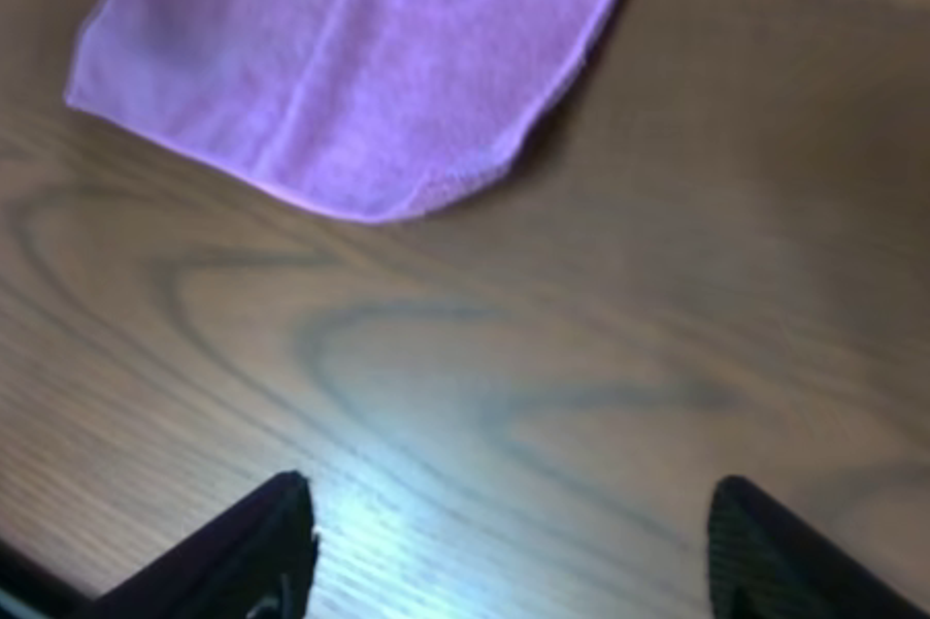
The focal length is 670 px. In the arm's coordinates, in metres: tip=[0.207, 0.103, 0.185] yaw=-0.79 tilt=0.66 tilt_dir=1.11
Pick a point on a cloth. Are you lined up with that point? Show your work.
Cloth: at (339, 50)
Where the gripper would land if it went straight down: (620, 451)
Error right in the picture: about -0.139 m
Error up in the picture: about 0.198 m
Picture right, in the arm's axes = (cos(yaw), sin(yaw)) = (cos(-0.79), sin(-0.79)) = (0.704, -0.710)
Picture up, in the arm's axes = (-sin(yaw), cos(yaw)) = (0.710, 0.704)
Move = error right * picture right + error up * picture up = -0.139 * (0.704, -0.710) + 0.198 * (0.710, 0.704) = (0.043, 0.238) m
Goal = tip + move = (0.207, 0.103) + (0.043, 0.238) = (0.250, 0.341) m
Length of the move = sqrt(0.043^2 + 0.238^2) = 0.242 m
Lined up (within 0.02 m)? 0.242 >= 0.02, so no
